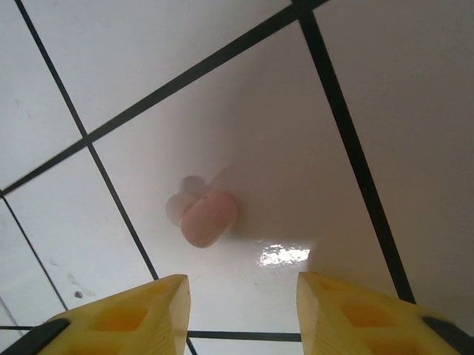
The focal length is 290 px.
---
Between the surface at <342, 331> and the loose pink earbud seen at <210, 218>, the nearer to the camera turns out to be the surface at <342, 331>.
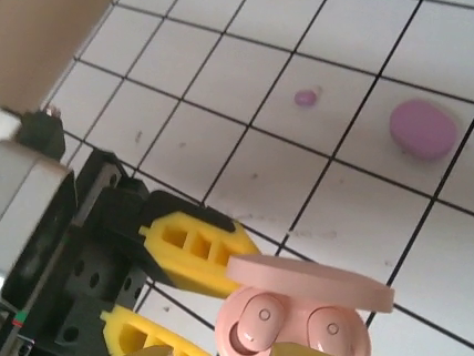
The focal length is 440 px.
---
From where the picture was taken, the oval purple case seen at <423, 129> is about 39.7 cm away.
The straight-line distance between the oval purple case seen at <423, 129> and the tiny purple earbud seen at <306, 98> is 12.1 cm.
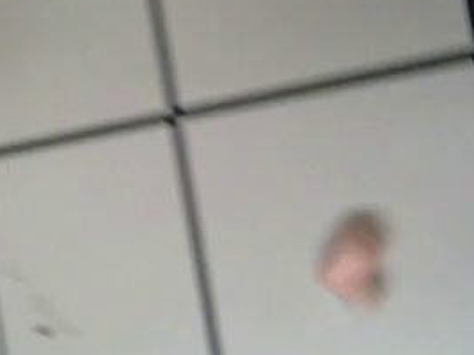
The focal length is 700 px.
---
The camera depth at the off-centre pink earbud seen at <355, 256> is 22.5 cm.
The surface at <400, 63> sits 21.3 cm from the camera.
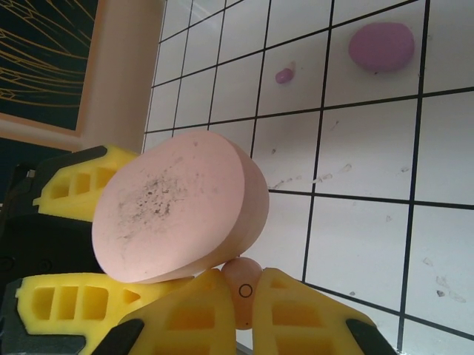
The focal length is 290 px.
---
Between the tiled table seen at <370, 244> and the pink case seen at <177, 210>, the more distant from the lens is the tiled table.
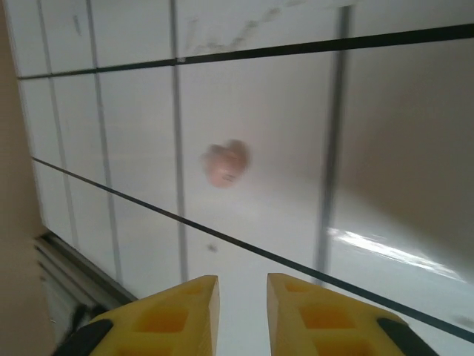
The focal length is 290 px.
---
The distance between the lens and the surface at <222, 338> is 19.7 cm.
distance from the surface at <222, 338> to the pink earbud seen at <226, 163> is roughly 12.1 cm
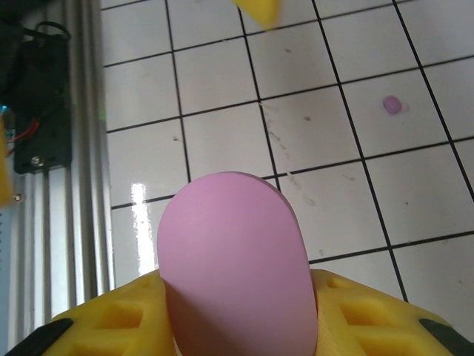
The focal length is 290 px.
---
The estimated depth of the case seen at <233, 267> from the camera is 7.6 cm.
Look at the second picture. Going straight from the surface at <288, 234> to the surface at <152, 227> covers 26.2 cm.
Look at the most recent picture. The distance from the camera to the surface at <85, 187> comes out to 35.7 cm.
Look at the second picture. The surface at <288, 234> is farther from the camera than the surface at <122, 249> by 23.1 cm.
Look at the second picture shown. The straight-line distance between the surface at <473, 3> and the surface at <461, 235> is 24.1 cm.
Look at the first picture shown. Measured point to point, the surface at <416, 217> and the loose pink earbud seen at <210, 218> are 5.8 cm apart.
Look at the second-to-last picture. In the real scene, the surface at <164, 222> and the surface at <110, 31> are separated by 14.3 cm, point to point.
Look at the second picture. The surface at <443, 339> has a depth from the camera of 34.7 cm.
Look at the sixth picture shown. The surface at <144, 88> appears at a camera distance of 38.4 cm.
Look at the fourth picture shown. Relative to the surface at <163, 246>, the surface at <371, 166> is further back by 21.3 cm.
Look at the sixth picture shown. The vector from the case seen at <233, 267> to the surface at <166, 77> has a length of 35.9 cm.
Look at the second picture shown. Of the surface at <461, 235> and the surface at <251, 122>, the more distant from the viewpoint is the surface at <251, 122>.
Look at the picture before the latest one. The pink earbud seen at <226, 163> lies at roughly 16.1 cm from the camera.
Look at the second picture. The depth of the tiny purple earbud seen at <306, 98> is 46.4 cm.
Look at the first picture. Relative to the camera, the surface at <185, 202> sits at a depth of 11.1 cm.
